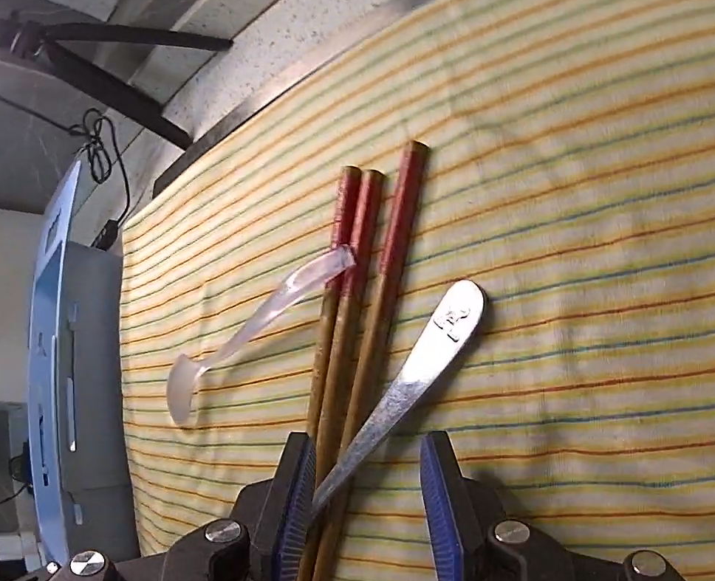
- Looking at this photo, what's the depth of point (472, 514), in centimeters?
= 8.2
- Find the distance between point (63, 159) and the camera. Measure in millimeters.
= 483
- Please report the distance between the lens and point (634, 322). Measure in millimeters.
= 100
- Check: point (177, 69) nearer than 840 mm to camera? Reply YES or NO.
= YES
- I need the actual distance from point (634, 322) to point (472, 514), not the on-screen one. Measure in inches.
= 2.5
